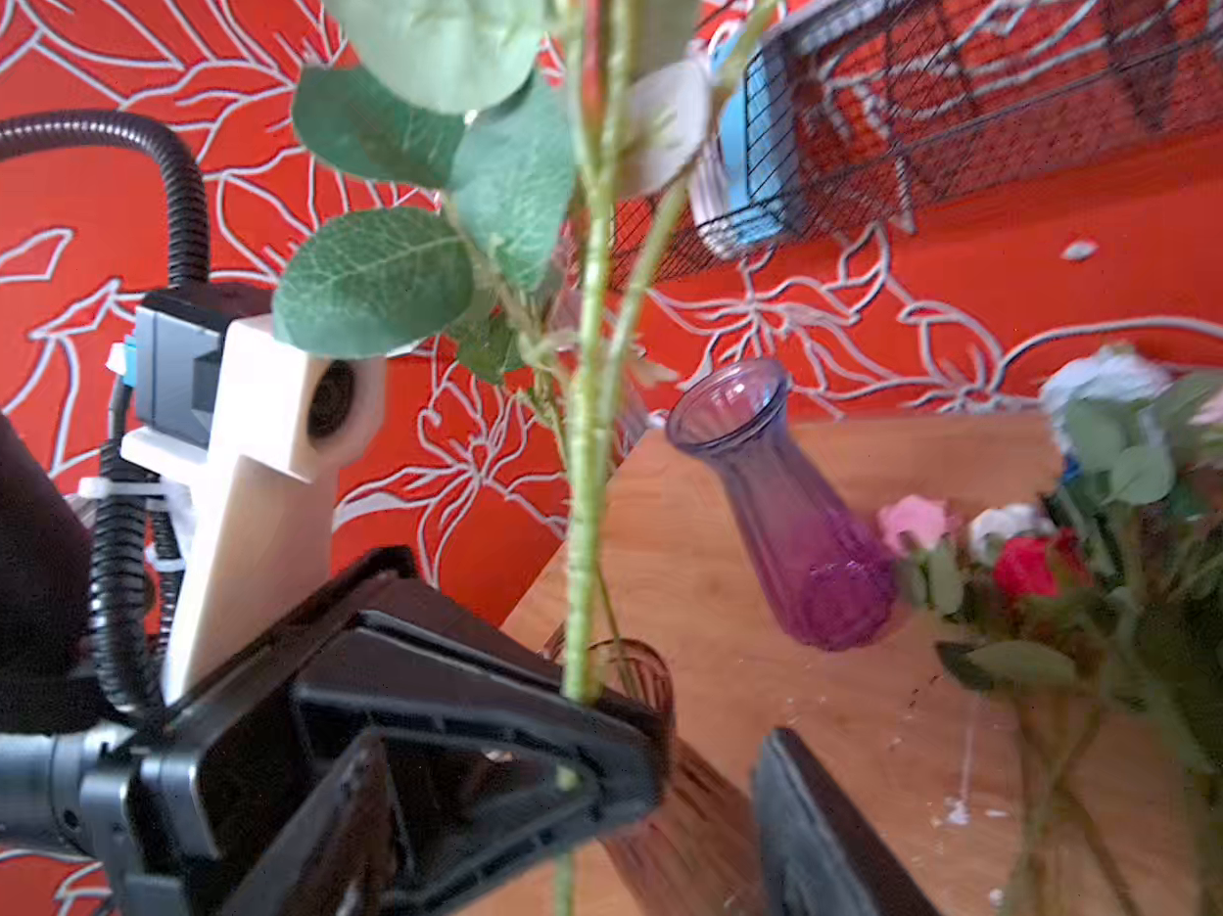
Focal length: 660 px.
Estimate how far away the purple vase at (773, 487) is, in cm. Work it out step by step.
True size ≈ 23.4 cm
Edges: (710, 375), (861, 643)
Size in pixels = √((861 - 710)² + (643 - 375)²) = 308 px
Depth = focal length × true size / size in pixels = 660 × 23.4 / 308 = 50.1 cm
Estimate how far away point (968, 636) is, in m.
0.485
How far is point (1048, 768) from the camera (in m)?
0.395
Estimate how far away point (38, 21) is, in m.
0.658
